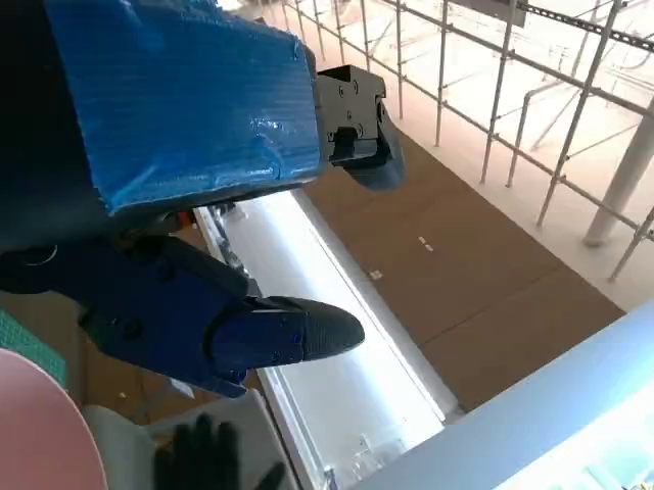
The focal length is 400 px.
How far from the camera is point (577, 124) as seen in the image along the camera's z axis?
248.6 cm

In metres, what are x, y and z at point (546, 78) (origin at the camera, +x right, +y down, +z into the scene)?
(1.427, -1.099, 2.571)

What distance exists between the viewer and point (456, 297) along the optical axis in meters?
2.136

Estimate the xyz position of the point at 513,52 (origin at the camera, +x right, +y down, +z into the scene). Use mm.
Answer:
(1254, -1304, 2653)

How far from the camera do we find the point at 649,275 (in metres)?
2.157

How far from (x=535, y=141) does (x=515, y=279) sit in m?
1.153

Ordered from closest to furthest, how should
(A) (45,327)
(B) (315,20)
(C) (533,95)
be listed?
1. (A) (45,327)
2. (C) (533,95)
3. (B) (315,20)

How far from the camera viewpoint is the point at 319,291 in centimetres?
247.3

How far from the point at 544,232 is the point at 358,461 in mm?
1782

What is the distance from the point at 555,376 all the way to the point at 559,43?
2.226m

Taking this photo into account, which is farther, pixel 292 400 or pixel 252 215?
pixel 252 215

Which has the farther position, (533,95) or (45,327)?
(533,95)

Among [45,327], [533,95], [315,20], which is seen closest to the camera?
[45,327]

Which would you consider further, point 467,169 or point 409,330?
point 467,169

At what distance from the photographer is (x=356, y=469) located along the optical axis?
183.1cm

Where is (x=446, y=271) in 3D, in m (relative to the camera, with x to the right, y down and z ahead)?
(0.675, 0.132, 2.250)

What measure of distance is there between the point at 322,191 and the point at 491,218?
1112 millimetres

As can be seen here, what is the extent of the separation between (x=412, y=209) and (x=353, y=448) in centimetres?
143.5

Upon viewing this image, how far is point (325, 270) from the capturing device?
2574mm

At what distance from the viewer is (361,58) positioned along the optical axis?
3.781 metres

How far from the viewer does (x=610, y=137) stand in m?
2.380

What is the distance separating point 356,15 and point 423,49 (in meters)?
0.913

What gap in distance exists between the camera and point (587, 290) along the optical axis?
6.696ft
